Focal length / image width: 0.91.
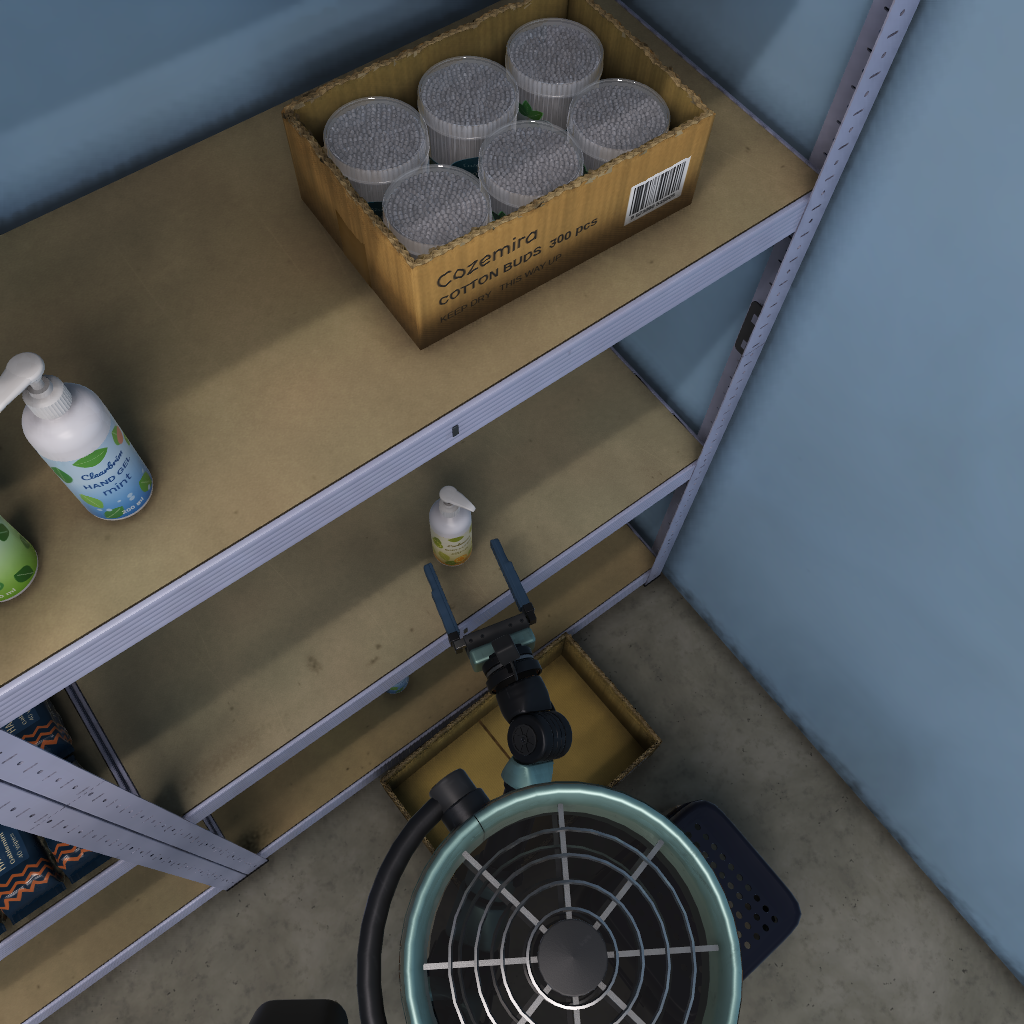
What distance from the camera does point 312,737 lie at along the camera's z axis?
3.929 ft

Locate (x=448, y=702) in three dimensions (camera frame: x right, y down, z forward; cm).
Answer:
(-11.0, 32.9, 161.9)

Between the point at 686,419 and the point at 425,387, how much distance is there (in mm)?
704

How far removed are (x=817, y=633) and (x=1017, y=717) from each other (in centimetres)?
33.5

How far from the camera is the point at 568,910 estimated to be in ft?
2.26

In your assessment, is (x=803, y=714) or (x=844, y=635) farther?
(x=803, y=714)

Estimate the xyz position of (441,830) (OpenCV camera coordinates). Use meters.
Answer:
(-0.119, 0.537, 1.579)

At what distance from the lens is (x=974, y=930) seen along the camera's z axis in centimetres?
154.1

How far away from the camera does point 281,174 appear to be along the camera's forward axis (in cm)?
88.2

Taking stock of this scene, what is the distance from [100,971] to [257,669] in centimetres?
61.8

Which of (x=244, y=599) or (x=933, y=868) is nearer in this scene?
(x=244, y=599)

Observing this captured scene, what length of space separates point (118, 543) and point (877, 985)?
4.576ft

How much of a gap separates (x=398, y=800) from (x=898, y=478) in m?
0.91

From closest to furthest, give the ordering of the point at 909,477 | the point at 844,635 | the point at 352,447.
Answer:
the point at 352,447 → the point at 909,477 → the point at 844,635

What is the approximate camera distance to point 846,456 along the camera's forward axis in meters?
1.13

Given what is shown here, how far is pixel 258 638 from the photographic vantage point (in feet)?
4.03

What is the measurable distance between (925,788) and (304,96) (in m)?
1.28

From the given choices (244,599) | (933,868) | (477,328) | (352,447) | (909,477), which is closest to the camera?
(352,447)

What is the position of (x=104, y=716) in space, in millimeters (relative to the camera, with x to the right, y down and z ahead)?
(-513, 257, 1178)

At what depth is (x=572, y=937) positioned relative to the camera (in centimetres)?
67.9

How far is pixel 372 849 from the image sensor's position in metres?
1.57

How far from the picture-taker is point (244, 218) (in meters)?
0.86

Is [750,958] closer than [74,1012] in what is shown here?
Yes
